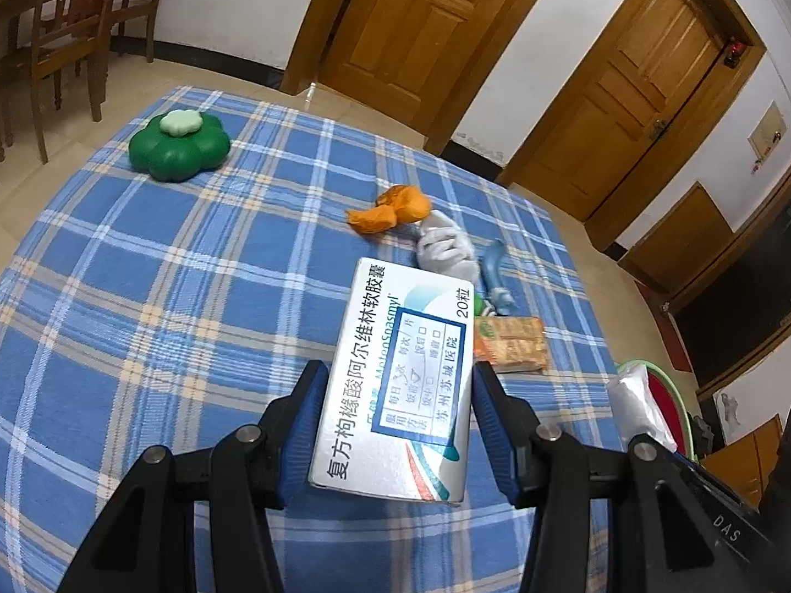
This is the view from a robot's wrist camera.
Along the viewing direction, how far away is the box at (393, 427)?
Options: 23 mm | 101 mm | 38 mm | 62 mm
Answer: 101 mm
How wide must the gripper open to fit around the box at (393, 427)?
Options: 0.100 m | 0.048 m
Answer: 0.048 m
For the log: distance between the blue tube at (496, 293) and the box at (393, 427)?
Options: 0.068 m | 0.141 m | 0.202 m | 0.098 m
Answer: 0.202 m
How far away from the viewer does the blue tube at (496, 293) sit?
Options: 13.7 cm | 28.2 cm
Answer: 28.2 cm
